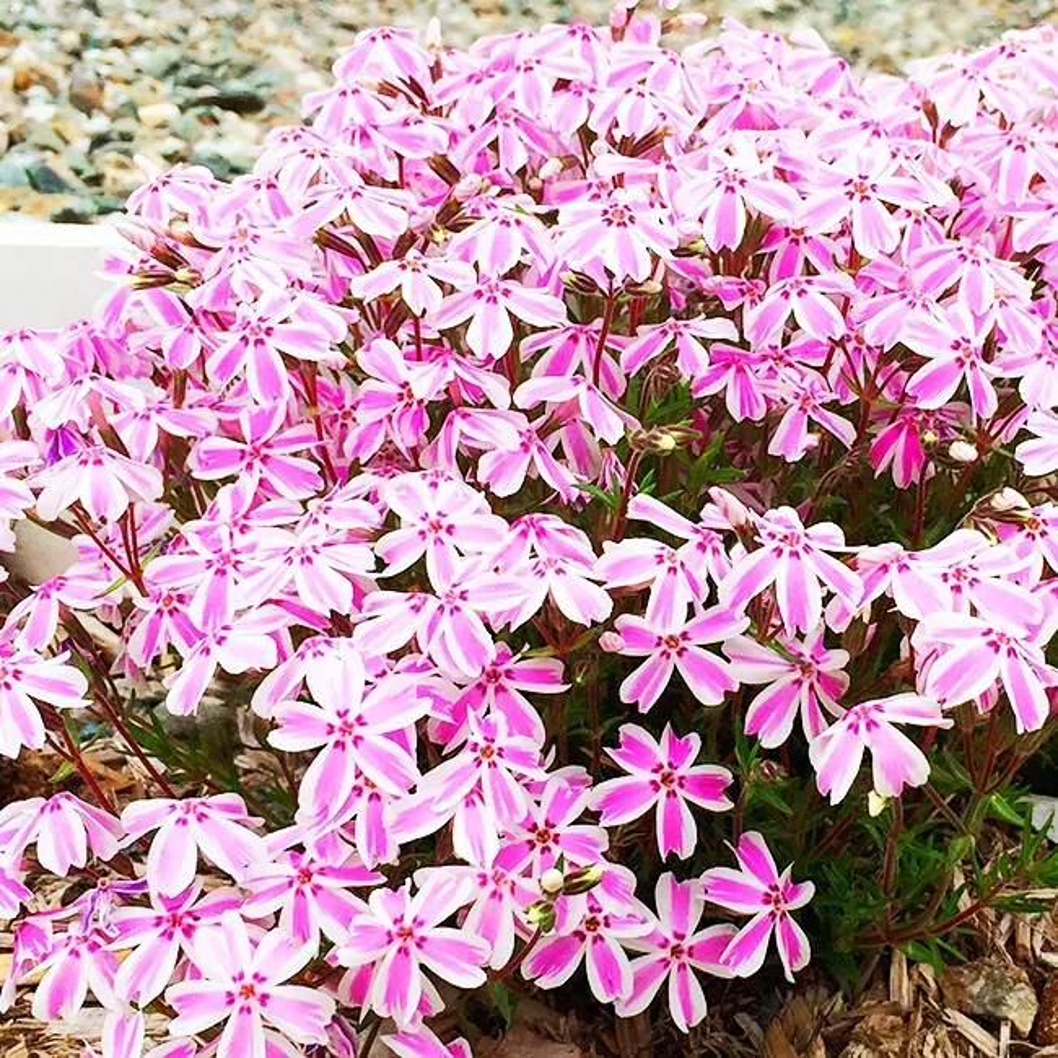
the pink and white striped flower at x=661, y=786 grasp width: 2cm
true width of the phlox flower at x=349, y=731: 2cm
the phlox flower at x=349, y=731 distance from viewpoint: 30cm
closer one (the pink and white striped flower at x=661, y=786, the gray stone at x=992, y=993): the pink and white striped flower
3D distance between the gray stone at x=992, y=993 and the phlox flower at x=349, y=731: 14cm
